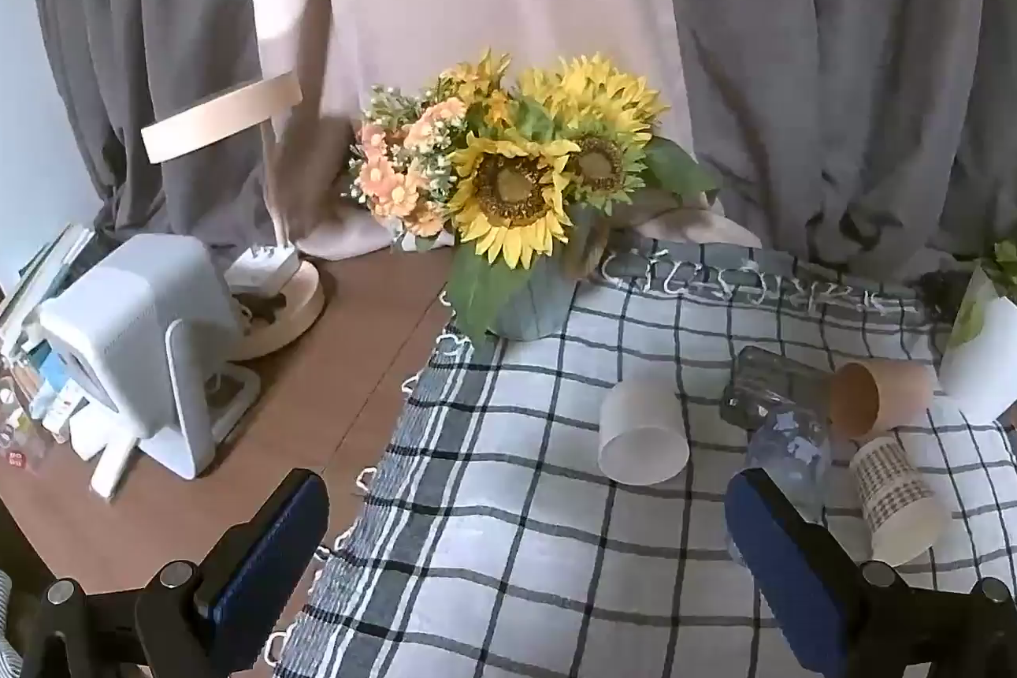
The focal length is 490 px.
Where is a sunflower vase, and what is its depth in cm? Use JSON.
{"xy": [525, 241], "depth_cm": 33.4}
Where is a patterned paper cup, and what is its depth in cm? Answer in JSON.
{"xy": [896, 501], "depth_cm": 26.2}
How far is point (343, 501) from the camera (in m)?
0.356
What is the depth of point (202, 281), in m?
0.336
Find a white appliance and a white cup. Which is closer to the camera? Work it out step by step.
White appliance: pixel (139, 352), depth: about 28.2 cm
White cup: pixel (644, 432), depth: about 32.8 cm
Comparison: 28.2 < 32.8
Answer: white appliance
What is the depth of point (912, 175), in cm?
36.8
